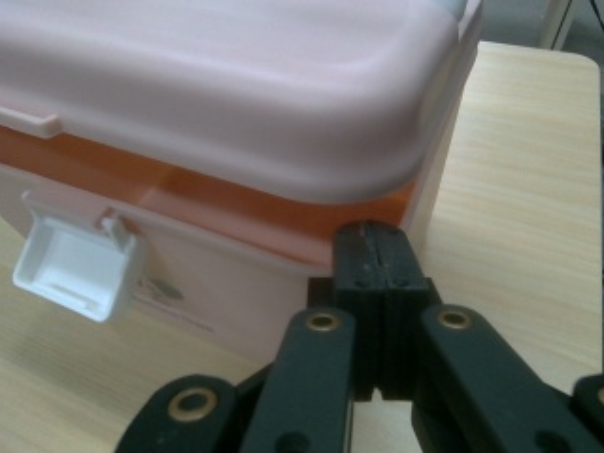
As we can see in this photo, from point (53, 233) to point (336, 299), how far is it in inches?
5.13

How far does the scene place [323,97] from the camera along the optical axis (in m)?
0.095

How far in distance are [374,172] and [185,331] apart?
0.635ft

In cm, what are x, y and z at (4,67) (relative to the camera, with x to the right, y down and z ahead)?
(-7.5, -4.0, 10.8)

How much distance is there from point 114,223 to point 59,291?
0.041 metres

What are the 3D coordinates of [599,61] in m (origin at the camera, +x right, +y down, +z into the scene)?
(1.090, -0.607, 1.422)

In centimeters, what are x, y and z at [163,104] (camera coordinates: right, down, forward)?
(-3.0, -2.7, 9.2)

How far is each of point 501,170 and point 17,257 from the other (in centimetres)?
35.9

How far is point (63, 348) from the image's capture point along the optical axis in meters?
0.250

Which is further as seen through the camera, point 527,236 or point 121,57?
point 527,236

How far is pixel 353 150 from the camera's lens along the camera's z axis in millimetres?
97

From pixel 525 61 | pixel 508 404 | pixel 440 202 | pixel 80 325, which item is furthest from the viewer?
pixel 525 61

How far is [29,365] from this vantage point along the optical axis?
0.806 ft

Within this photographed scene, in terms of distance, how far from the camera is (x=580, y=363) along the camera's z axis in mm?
206

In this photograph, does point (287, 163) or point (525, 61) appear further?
point (525, 61)

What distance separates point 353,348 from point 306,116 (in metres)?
0.051

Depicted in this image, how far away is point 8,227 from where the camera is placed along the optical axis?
32.0cm

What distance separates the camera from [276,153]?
0.088 m

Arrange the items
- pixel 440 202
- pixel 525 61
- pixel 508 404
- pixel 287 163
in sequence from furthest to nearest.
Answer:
pixel 525 61 → pixel 440 202 → pixel 287 163 → pixel 508 404

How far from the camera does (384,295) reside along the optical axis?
76 mm

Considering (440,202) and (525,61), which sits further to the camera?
(525,61)

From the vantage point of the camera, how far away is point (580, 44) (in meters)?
1.496

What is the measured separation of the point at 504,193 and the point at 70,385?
30.5cm
